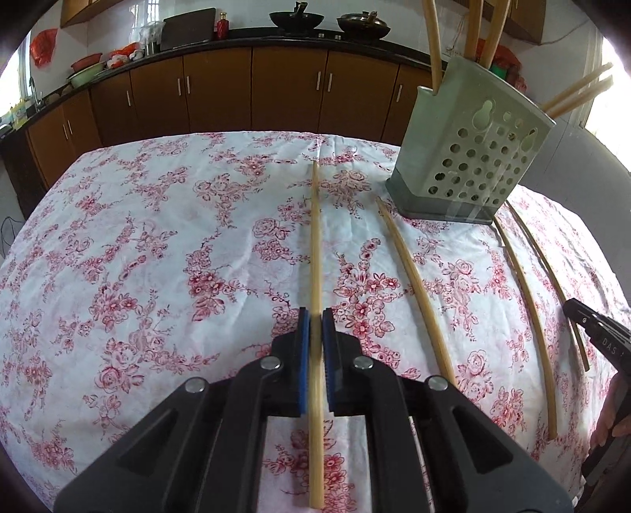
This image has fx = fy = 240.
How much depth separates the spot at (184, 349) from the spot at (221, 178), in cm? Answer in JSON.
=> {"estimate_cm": 9.4}
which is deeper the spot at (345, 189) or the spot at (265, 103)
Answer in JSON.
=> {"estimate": "spot at (265, 103)"}
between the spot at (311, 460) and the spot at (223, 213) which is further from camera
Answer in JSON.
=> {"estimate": "spot at (223, 213)"}
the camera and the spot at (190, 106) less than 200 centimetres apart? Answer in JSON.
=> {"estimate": true}
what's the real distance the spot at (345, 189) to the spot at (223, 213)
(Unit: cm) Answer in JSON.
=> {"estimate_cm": 10.9}
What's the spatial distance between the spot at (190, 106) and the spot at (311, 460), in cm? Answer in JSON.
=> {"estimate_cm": 150.6}
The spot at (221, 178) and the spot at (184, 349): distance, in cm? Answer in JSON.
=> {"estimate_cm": 15.4}
